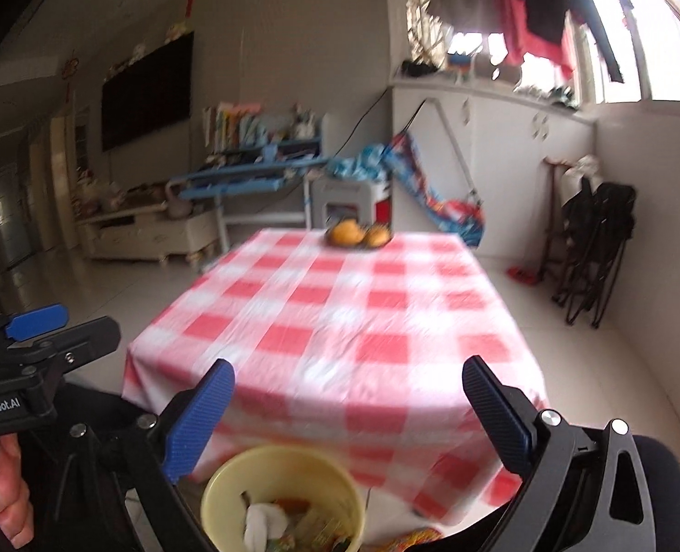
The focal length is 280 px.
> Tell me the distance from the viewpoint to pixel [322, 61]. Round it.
Approx. 1.3 metres
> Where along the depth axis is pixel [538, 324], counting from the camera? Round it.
Approx. 1.0 metres
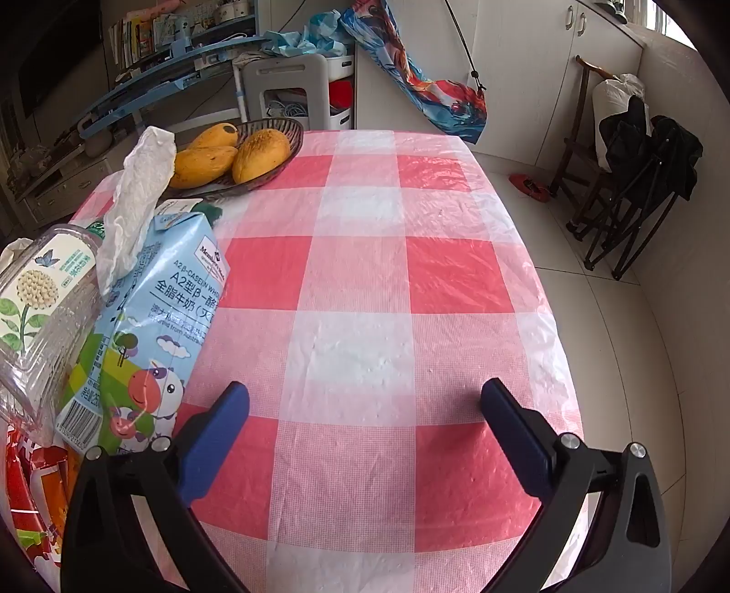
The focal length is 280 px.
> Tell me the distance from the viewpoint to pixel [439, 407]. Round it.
Approx. 0.1 metres
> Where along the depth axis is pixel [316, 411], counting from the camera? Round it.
Approx. 0.1 metres
